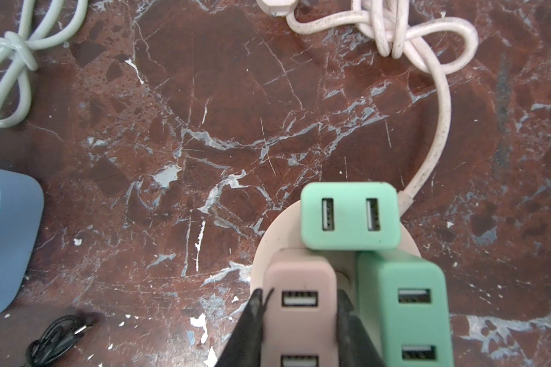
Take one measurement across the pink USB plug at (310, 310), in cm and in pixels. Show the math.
Physical size ≈ 2.3 cm
Opposite edges: (265, 310), (336, 310)
Apparent size = 336 - 265 = 71 px
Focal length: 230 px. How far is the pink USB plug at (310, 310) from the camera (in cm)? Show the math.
Depth = focal length · physical size / apparent size = 230 · 2.3 / 71 = 7.5 cm
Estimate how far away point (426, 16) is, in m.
0.19
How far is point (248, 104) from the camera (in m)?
0.18
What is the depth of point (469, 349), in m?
0.15
